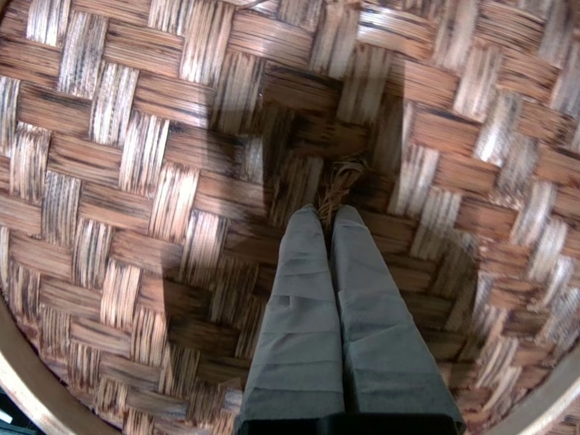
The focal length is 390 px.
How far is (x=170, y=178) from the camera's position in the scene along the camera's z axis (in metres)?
0.13

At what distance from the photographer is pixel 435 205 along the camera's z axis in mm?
136

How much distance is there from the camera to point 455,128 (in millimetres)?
132

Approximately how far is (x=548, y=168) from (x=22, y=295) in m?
0.20

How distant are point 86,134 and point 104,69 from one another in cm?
2.2

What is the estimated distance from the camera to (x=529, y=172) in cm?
13.8

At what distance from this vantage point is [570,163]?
141 millimetres

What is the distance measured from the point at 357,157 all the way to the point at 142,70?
0.244ft

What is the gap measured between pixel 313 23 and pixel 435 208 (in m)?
0.07

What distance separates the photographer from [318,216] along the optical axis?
0.13m

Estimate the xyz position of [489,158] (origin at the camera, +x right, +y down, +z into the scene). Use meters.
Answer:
(0.069, -0.020, 0.135)

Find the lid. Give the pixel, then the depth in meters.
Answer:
[115,182], 0.131 meters

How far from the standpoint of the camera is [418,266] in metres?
0.14

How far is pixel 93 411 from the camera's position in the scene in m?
0.16

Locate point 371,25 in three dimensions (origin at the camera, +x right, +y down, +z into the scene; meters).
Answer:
(0.026, -0.060, 0.123)

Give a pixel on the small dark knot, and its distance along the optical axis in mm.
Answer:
(342, 176), 130 mm
